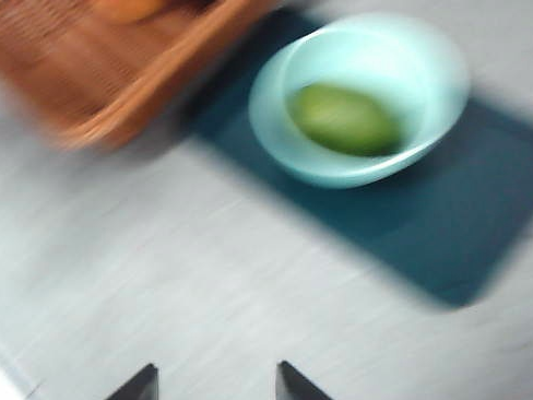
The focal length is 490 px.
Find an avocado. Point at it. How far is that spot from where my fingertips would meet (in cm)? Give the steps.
Where the fingertips would meet: pixel (219, 379), depth ≈ 12.3 cm
Avocado: pixel (344, 118), depth ≈ 33.3 cm
Ahead = object depth − fingertip depth = 33.3 − 12.3 = 21.0 cm
Right of the fingertips ≈ 8.6 cm
Down from the fingertips ≈ -12.6 cm
Total distance = √(ahead² + right² + down²) = √(21.0² + 8.6² + (-12.6)²) = 26.0 cm
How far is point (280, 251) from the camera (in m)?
0.364
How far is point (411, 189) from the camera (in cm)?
35.6
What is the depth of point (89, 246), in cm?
39.9
